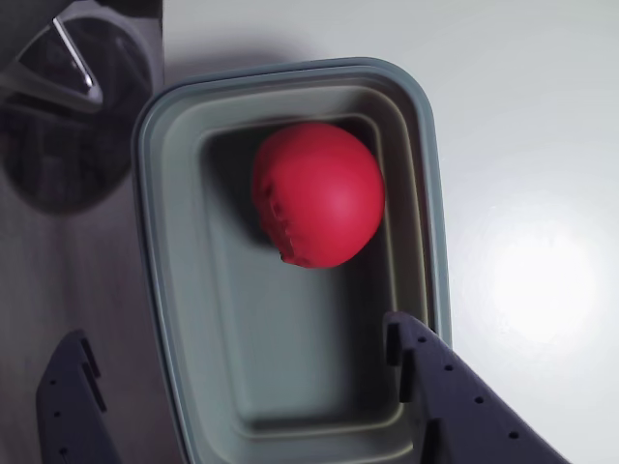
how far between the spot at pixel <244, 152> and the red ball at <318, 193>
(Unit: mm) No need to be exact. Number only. 69
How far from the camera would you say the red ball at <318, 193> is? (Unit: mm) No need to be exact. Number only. 212
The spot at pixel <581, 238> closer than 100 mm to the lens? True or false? false
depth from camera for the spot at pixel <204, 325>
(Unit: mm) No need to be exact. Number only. 242
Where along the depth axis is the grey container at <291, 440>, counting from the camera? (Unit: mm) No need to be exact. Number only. 248
